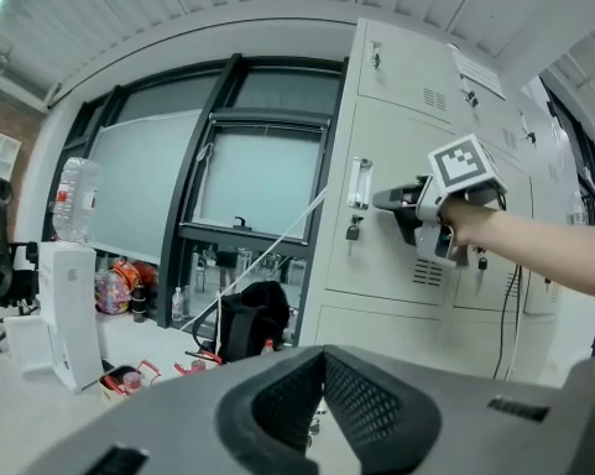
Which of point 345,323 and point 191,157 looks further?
point 191,157

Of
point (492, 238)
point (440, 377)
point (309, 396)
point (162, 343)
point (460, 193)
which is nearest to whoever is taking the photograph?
point (440, 377)

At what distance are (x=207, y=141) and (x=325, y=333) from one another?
141.1cm

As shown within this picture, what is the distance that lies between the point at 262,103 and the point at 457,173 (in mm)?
1610

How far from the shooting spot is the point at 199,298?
4.044 ft

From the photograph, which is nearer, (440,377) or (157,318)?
(440,377)

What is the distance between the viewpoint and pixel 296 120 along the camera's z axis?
3.676 ft

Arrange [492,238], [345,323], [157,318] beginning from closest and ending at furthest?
[492,238], [345,323], [157,318]

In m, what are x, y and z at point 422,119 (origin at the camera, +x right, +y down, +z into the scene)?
(0.292, -0.296, 0.357)

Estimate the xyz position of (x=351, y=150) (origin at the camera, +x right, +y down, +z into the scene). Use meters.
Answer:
(0.109, -0.184, 0.362)

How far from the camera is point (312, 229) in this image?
1.065m

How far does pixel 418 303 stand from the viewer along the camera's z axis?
315mm

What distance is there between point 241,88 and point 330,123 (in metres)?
0.934

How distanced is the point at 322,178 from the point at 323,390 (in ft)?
3.696

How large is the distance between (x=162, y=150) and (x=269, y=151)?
926 mm

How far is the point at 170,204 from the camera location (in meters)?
1.125

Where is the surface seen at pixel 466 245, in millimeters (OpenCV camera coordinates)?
(243, 7, 206)

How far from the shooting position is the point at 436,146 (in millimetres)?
347

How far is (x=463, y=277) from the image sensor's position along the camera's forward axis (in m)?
0.309

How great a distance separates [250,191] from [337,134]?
2.968 feet

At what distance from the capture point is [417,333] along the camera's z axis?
307mm

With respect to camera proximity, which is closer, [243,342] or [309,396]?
[309,396]

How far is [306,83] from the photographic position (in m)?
1.322
